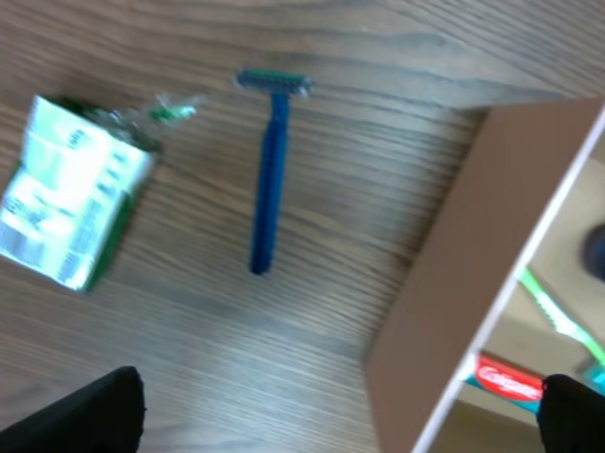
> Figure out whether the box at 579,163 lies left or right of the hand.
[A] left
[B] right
[B] right
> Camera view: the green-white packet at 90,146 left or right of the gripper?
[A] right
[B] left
[B] left
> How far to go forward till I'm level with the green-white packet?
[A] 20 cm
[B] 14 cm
[B] 14 cm
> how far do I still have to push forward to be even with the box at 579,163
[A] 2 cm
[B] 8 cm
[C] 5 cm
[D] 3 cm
[B] 8 cm
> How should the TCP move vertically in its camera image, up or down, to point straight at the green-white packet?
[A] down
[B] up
[B] up
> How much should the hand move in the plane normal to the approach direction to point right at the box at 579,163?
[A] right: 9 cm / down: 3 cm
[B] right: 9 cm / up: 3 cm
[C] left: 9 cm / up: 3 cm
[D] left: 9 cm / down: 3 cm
[B] right: 9 cm / up: 3 cm
